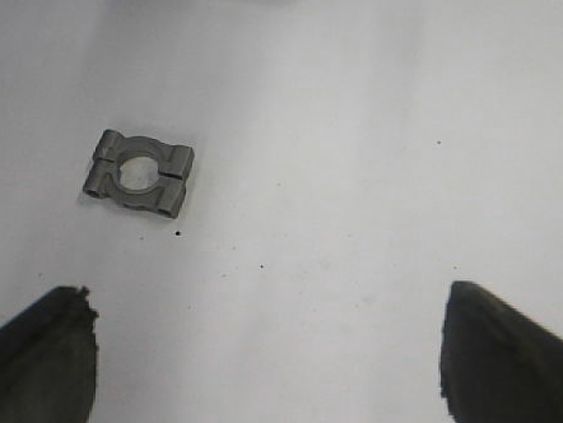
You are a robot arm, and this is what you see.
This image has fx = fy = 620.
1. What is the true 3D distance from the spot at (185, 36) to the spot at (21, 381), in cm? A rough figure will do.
33 centimeters.
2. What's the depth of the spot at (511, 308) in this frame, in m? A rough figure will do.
0.10 meters.
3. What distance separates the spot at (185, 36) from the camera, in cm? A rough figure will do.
38 centimeters.
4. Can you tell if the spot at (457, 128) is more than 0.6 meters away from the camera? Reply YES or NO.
NO.
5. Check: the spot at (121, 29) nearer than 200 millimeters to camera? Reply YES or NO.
NO.
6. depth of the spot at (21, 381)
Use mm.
85 millimeters.
